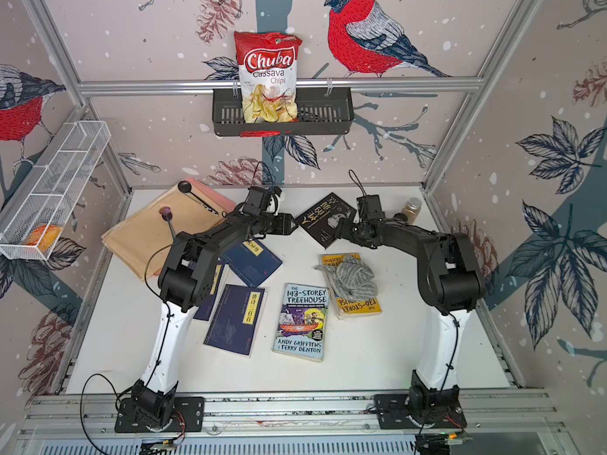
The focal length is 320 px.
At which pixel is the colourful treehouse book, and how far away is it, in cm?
(303, 309), 89.0 cm
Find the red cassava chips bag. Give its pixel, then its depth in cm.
(268, 77), 83.4 cm
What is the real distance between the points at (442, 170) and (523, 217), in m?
0.401
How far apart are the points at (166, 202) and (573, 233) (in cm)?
115.5
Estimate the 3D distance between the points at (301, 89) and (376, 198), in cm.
37.5
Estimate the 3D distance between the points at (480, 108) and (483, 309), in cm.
61.7
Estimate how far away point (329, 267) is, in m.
0.955
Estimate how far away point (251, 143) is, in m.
1.150
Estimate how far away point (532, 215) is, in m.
0.805
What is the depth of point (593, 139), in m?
0.653
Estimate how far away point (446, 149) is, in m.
1.119
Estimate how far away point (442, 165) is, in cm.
117.7
